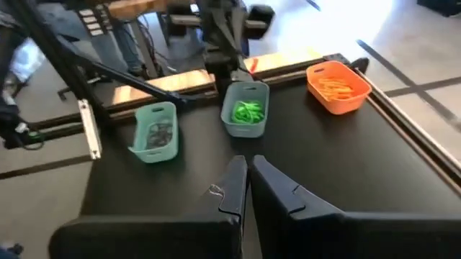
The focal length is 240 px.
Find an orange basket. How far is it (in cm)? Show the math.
Location: (330, 69)
Endpoints: (316, 64), (359, 107)
Apparent size = sqrt((359 - 316)^2 + (107 - 64)^2) = 61 px
Physical size: about 16.6 cm
Distance from the camera = focal length * physical size / apparent size = 240 * 16.6 / 61 = 65.3 cm
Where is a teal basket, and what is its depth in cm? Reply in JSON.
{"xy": [155, 115], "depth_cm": 62.2}
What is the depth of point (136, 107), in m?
0.695
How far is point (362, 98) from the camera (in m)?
0.565
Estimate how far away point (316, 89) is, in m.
0.611
